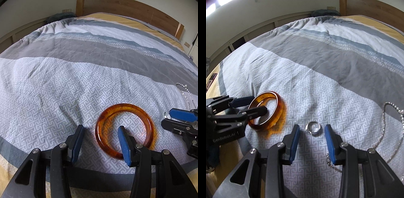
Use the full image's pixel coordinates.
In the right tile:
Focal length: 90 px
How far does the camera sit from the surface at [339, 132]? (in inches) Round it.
The depth is 4 in.
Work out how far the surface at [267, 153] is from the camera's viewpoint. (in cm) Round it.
7 cm.
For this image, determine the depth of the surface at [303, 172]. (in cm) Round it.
About 9 cm.
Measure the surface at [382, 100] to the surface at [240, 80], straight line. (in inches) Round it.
approx 12 in
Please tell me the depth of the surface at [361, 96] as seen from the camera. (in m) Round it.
Estimated at 0.14 m.
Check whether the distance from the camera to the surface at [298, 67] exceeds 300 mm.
Nope
